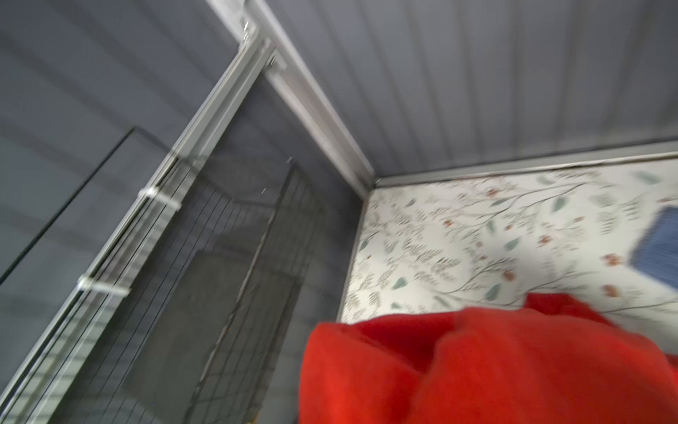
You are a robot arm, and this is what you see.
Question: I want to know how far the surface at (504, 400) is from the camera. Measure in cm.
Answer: Its depth is about 6.3 cm.

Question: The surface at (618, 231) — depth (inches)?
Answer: About 12.8 in.

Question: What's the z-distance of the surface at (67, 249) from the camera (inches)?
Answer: It's roughly 8.4 in from the lens.

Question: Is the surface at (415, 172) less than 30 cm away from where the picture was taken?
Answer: No

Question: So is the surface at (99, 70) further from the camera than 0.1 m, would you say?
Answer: Yes

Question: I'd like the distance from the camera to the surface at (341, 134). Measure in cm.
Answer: Depth: 52.3 cm.

